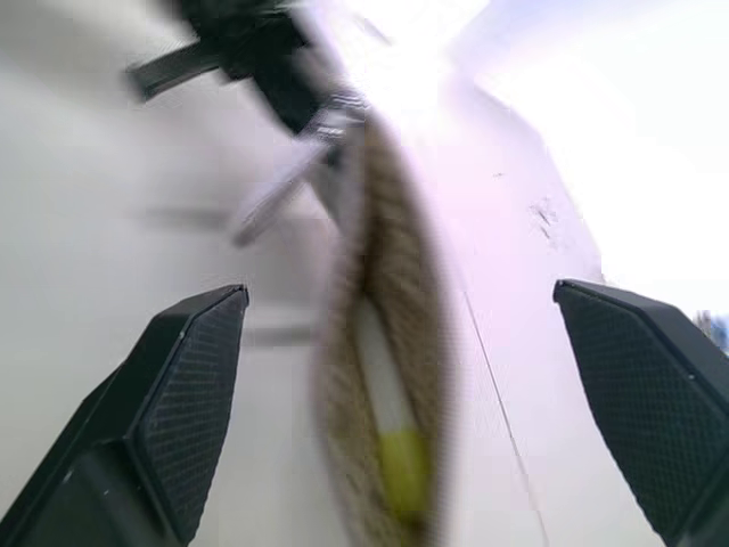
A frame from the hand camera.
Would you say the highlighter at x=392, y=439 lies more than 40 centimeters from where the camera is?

No.

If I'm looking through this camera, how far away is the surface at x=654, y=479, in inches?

About 2.7 inches.

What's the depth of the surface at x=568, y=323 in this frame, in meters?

About 0.097 meters.

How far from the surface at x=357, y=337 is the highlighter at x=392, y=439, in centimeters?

About 5.2 centimeters.

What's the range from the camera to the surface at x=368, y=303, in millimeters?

About 226 millimeters.

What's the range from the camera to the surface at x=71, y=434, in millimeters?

About 56 millimeters.

